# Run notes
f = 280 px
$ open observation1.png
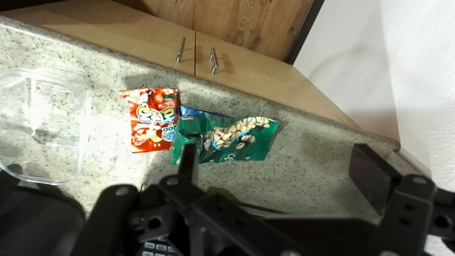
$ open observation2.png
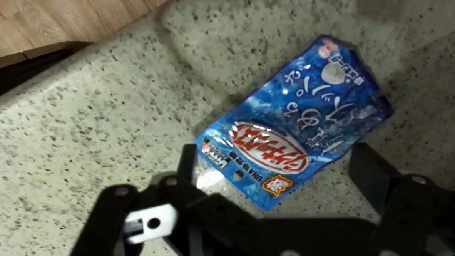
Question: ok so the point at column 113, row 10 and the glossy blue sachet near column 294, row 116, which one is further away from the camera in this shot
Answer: the point at column 113, row 10

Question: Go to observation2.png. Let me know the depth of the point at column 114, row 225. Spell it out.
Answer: nine centimetres

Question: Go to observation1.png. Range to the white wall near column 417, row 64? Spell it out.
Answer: sixty-three centimetres

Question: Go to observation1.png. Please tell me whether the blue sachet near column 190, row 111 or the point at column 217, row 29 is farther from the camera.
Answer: the point at column 217, row 29

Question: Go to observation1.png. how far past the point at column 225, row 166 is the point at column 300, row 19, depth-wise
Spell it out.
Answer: seventy centimetres

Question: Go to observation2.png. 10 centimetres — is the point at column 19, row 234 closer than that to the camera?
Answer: no

